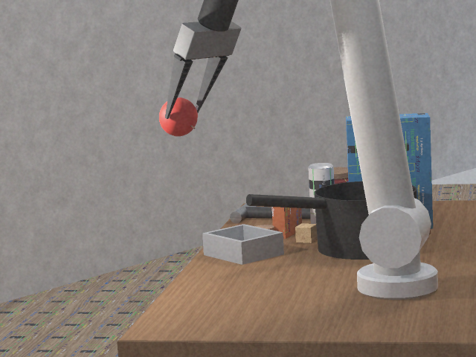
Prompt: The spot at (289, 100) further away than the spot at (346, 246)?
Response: yes

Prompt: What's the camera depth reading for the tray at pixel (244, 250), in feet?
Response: 8.7 feet

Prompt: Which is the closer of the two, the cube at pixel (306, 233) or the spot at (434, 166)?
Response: the cube at pixel (306, 233)

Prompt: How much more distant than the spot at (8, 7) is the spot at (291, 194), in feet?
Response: 4.3 feet

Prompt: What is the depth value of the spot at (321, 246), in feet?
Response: 8.9 feet

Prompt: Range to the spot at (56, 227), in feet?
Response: 18.5 feet

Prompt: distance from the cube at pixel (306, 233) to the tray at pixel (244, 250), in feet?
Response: 0.6 feet

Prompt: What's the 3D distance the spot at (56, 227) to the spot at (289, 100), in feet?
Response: 4.9 feet

